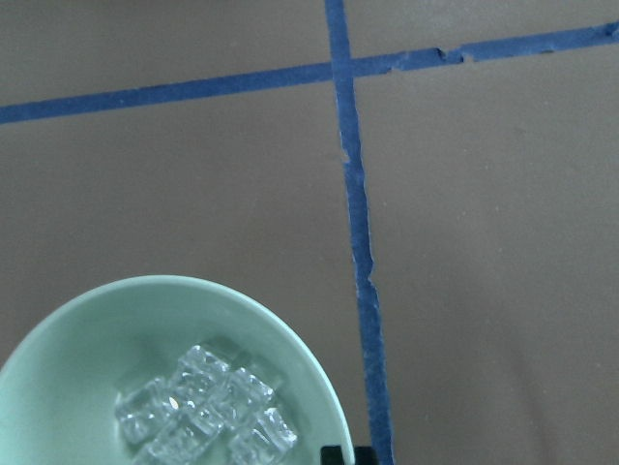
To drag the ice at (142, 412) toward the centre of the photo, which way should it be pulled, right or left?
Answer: right
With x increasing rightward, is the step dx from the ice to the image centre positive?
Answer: yes
